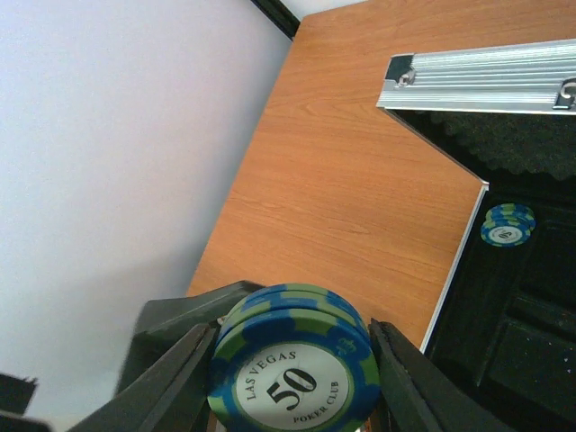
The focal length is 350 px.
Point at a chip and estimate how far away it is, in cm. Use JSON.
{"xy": [292, 369], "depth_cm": 7.7}
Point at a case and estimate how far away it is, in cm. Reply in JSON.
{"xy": [495, 108], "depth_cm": 16.0}
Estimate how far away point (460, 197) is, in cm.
39.3
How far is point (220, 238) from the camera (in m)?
0.655
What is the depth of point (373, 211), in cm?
46.0
